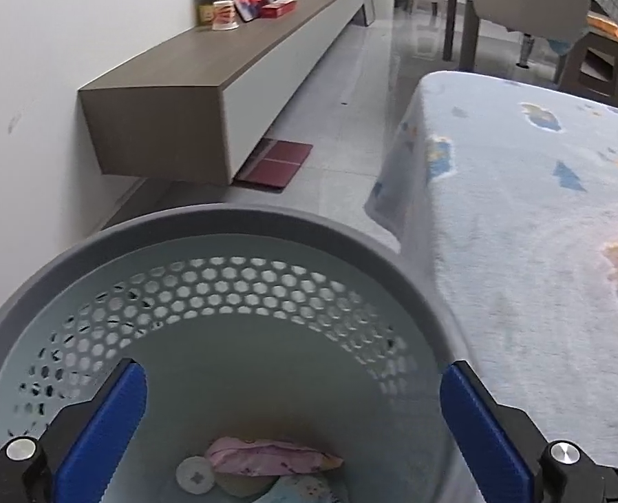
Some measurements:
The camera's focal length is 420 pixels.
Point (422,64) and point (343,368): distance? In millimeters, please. 2280
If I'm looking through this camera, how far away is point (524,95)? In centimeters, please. 53.0
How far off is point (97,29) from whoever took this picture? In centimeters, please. 72.3
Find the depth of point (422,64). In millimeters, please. 2172
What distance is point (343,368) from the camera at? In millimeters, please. 301
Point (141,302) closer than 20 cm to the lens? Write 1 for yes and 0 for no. 0
